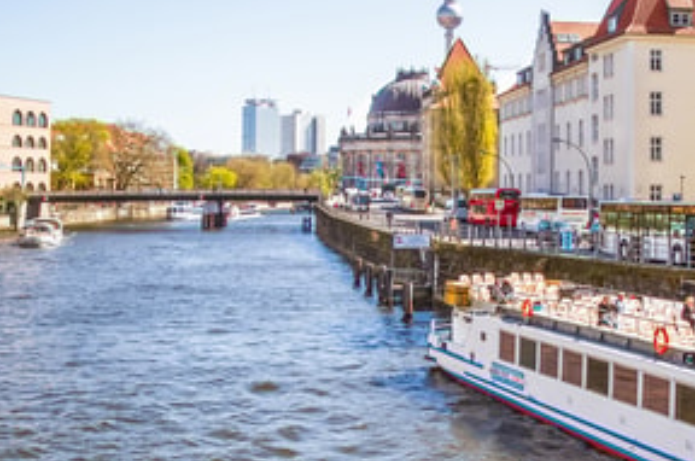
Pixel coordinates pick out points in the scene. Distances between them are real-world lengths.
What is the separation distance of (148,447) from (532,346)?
34.0ft

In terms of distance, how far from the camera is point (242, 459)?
28.7m

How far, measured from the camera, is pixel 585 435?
29.5 m

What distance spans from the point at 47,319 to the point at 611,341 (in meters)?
34.9

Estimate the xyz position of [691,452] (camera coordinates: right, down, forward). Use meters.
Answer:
(7.03, 4.54, 24.63)

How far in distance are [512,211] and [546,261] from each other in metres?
20.4

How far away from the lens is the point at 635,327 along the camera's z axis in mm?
29528

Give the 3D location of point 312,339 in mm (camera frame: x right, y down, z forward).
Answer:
(-1398, 4439, 50800)

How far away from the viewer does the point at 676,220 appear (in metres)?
51.0

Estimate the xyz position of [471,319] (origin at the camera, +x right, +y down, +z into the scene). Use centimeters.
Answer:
(379, 273, 3765)

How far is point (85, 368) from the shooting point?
4321 centimetres

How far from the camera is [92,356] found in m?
46.3

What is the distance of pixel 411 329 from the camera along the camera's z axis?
55.1m

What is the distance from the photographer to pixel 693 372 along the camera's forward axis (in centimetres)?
2481

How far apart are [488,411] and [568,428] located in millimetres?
4301

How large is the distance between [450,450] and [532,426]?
3784 millimetres

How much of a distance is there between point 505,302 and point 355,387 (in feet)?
18.1

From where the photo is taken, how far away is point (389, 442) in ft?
99.9
